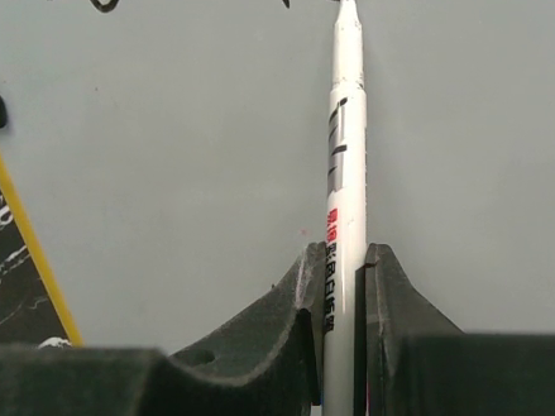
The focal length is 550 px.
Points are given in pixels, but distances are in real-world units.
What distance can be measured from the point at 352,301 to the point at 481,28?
8.9 centimetres

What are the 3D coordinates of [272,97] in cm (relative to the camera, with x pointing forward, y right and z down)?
(18.5, -0.1, -3.7)

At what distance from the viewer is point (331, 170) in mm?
138

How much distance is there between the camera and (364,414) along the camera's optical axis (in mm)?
115

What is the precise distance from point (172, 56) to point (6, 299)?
357 millimetres

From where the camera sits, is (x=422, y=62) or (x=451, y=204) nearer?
(x=422, y=62)

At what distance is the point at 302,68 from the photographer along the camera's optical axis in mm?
176

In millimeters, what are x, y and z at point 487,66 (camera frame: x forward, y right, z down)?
(157, 63, -43)

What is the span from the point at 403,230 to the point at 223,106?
7.8 centimetres

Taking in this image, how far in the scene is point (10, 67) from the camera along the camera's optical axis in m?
0.21

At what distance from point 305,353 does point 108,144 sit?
148mm

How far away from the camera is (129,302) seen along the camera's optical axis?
0.26 metres

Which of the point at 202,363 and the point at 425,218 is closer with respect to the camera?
the point at 202,363

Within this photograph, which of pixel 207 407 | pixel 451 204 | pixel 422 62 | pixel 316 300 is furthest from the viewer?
pixel 451 204

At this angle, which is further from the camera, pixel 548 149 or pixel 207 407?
pixel 548 149

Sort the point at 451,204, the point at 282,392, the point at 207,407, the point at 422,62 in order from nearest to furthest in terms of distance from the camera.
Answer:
the point at 207,407
the point at 282,392
the point at 422,62
the point at 451,204

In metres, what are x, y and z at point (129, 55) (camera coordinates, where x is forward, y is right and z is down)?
(0.192, -0.048, -0.051)

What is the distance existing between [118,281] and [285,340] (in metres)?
0.19

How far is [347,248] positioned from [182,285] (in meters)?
0.13

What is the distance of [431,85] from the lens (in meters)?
0.17

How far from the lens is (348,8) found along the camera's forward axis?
0.16 meters

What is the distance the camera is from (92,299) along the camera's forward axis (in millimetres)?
267

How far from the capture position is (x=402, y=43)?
0.529ft
